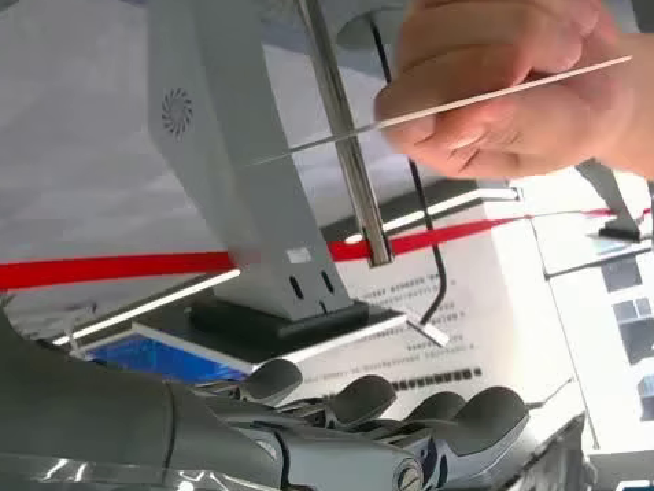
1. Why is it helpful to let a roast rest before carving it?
Resting helps the meat hold on to its juices when it is sliced.
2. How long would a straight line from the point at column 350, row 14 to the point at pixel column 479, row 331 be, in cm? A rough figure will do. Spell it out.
Four hundred two centimetres.
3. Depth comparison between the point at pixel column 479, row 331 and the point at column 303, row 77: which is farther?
The point at pixel column 479, row 331.
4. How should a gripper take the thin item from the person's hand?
Pinch it gently by its free end, keeping clear of the person's fingers.
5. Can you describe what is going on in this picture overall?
A dark grey robotic hand is in the foreground while a person's hand holds a thin, flat item near the top. Behind them are a grey stand-like structure, a shiny metal pole, a red strap and a large pale panel with printed text. The view appears tilted, and the right side is very bright.
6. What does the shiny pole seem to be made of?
It seems to be made of polished metal.
